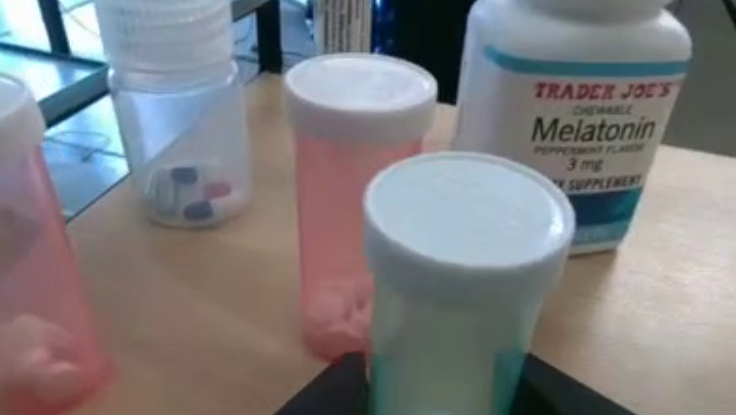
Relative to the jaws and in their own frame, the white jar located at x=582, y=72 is three centimetres right, five centimetres up and four centimetres forward.
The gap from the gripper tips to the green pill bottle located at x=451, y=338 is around three centimetres.
